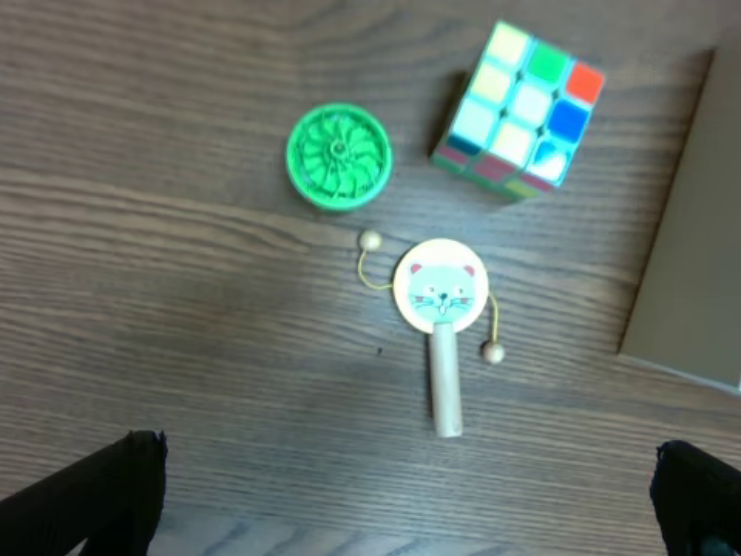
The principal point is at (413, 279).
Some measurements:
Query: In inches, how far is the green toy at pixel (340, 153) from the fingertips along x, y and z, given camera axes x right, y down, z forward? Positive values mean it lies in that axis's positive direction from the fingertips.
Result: (-1.3, -3.7, 5.7)
